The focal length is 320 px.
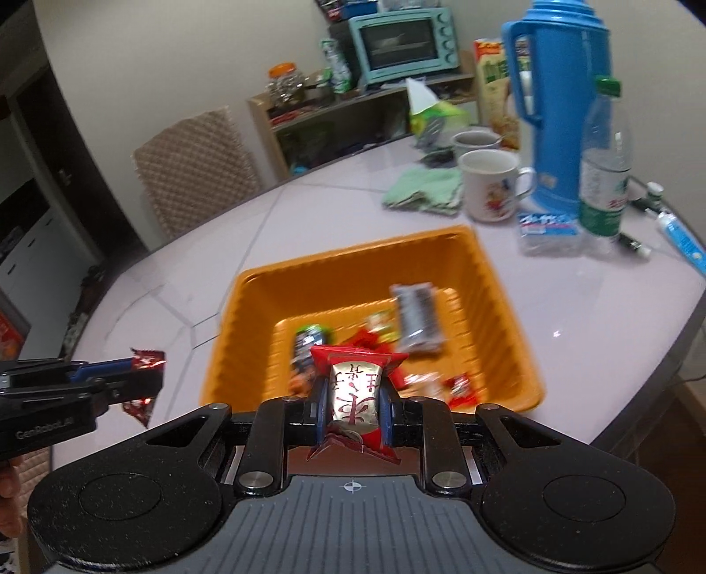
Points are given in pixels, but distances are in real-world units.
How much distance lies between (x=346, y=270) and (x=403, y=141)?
0.53m

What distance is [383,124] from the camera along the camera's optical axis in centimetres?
136.1

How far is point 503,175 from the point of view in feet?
1.21

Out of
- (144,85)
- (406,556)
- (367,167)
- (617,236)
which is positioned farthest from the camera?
(144,85)

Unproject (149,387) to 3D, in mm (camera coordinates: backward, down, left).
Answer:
(-180, 53, 131)

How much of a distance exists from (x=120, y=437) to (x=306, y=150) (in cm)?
138.1

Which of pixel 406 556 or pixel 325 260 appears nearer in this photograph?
pixel 406 556

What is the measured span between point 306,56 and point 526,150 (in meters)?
1.15

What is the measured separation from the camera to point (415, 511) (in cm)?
4.8

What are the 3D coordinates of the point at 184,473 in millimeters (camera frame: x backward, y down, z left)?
(-53, 33, 33)

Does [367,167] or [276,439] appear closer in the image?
[276,439]

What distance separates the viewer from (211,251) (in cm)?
57.9

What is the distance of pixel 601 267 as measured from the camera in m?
0.33

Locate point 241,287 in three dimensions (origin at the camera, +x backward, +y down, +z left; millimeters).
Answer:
(-361, -20, 127)

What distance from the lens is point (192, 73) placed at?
101.4cm

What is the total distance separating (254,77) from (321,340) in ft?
4.39

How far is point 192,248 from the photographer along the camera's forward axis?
24.23 inches

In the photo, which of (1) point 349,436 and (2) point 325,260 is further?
(2) point 325,260

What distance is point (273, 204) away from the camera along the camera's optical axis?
0.65 m

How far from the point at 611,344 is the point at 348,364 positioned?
29.9 centimetres

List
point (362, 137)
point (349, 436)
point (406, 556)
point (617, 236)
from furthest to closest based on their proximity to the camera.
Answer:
point (362, 137) → point (617, 236) → point (349, 436) → point (406, 556)

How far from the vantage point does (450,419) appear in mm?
81

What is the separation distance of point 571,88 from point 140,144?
60.00 inches
